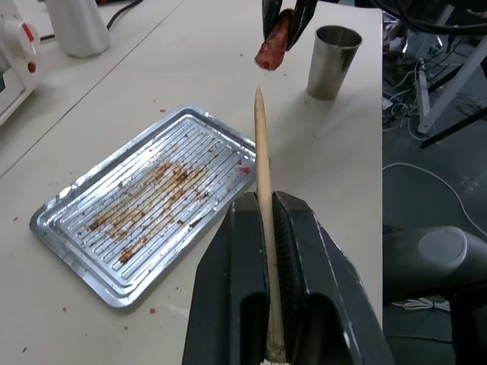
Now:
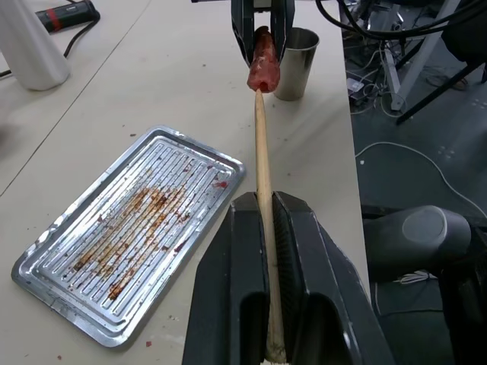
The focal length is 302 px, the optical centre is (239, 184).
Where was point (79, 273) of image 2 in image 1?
[93, 233]
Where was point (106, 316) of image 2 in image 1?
[114, 278]
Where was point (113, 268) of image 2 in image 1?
[127, 233]
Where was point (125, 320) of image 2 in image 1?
[133, 284]
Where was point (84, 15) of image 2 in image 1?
out of view
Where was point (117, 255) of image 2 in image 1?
[133, 221]
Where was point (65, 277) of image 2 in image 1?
[79, 234]
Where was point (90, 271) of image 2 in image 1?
[105, 232]
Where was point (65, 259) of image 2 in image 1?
[82, 218]
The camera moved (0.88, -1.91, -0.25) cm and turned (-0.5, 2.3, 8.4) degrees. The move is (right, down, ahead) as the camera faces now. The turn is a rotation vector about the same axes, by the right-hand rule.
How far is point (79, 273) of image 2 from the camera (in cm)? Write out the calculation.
Match in image 1: (93, 233)
Lens distortion: small
With the camera's turn undone = (93, 233) rotated by (0.5, -2.3, -8.4) degrees = (87, 253)
Parallax in y = 253 - 273 = -20 px
Pixels from centre = 253 - 184 = 69 px
Depth = (focal length × move down - pixels from centre × move ahead) / parallax = (302 × (-1.91) - 69 × (-0.25)) / (-20) = (-576.82 - (-17.25)) / (-20) = -559.57 / (-20) = 28.0 cm
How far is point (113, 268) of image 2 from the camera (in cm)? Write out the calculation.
Match in image 1: (127, 233)
Lens distortion: small
With the camera's turn undone = (127, 233) rotated by (0.5, -2.3, -8.4) degrees = (122, 248)
Parallax in y = 248 - 268 = -20 px
Pixels from centre = 248 - 184 = 64 px
Depth = (focal length × move down - pixels from centre × move ahead) / parallax = (302 × (-1.91) - 64 × (-0.25)) / (-20) = (-576.82 - (-16)) / (-20) = -560.82 / (-20) = 28.0 cm
